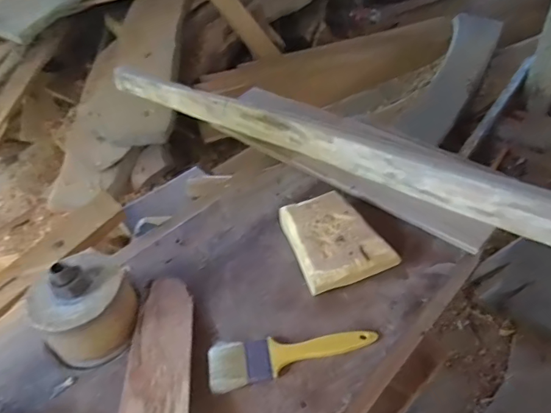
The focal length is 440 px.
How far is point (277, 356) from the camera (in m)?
0.46
